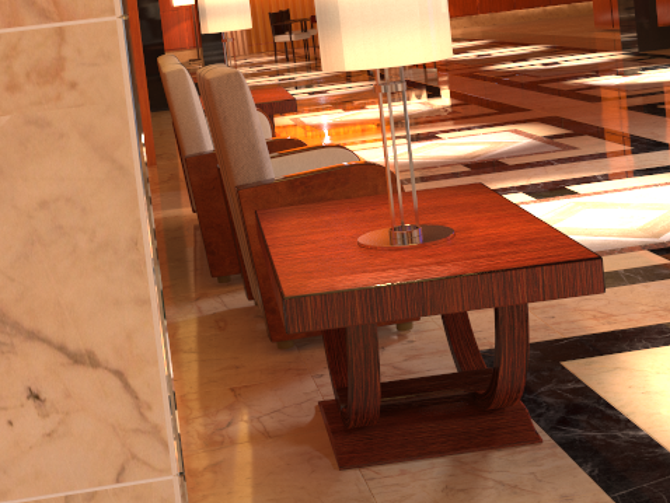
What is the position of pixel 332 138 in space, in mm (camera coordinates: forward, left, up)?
(9912, 16, 906)

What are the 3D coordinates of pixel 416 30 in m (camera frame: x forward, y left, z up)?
(2.98, -0.20, 0.53)

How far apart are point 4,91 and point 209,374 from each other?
2638 mm

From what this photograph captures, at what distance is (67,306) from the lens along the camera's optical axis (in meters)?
1.58

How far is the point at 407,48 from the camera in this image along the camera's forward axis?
2.98 metres

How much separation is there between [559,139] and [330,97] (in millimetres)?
5362

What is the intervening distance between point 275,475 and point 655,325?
1528 millimetres

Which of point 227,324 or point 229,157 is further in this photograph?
point 227,324

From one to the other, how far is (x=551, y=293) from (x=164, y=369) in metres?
1.40

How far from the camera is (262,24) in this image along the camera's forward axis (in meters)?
25.4

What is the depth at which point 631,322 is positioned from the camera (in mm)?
4181

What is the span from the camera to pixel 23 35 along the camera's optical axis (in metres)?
1.51

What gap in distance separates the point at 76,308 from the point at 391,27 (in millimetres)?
1576

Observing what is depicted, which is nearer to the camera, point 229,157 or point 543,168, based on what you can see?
point 229,157

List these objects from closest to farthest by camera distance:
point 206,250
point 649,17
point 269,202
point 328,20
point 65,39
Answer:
point 65,39, point 328,20, point 269,202, point 206,250, point 649,17

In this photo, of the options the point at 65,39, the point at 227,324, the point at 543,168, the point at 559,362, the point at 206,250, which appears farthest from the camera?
the point at 543,168

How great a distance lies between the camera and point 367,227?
3.44 m

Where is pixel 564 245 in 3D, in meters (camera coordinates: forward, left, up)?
(2.98, -0.54, 0.02)

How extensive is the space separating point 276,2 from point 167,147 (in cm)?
1561

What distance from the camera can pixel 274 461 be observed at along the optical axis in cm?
330

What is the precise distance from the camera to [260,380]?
3981mm

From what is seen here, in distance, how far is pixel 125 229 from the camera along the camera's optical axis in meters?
1.58

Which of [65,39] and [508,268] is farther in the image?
[508,268]
